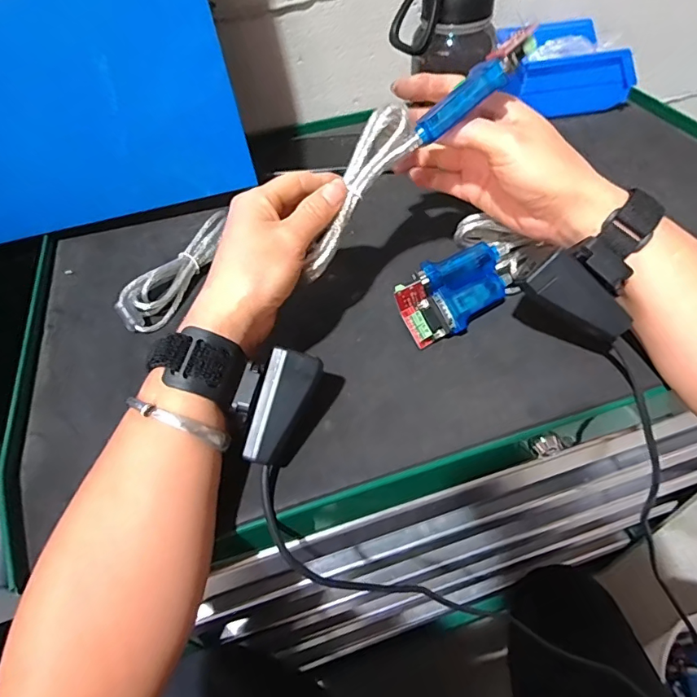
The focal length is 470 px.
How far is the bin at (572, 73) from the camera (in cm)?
56.9
